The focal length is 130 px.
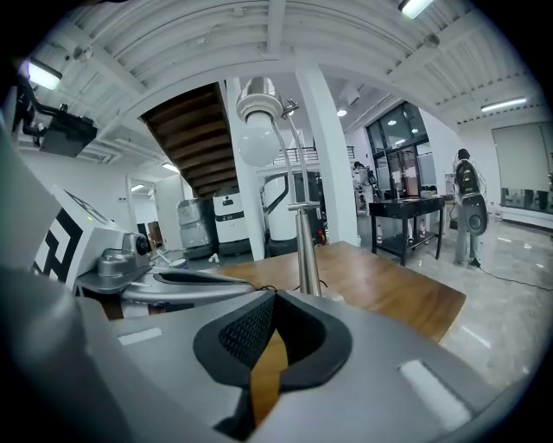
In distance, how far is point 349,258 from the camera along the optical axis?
48.0cm

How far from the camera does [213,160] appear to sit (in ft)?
6.914

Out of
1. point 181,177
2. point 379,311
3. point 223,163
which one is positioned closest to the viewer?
point 379,311

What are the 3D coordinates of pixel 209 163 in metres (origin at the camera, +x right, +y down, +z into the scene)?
(-1.275, -1.141, 2.161)

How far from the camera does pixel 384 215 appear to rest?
111.4cm

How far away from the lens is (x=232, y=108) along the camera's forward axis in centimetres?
105.4

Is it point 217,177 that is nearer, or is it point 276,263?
point 276,263

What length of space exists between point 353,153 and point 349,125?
1428 mm

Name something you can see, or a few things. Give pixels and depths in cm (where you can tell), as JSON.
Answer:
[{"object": "bulb", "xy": [258, 144]}, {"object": "upright pole", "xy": [305, 246], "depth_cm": 21.9}]

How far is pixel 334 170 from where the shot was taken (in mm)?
1034

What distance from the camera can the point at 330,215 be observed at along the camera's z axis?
1220 mm

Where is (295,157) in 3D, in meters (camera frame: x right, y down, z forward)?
(0.852, -3.063, 5.567)

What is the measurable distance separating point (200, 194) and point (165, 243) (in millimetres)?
1773

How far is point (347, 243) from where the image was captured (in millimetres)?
629

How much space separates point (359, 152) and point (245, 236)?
6498 mm

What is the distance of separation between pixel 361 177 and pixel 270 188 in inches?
103.50

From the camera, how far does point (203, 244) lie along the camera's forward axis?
2.011 m

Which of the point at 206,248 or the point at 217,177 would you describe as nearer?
the point at 206,248
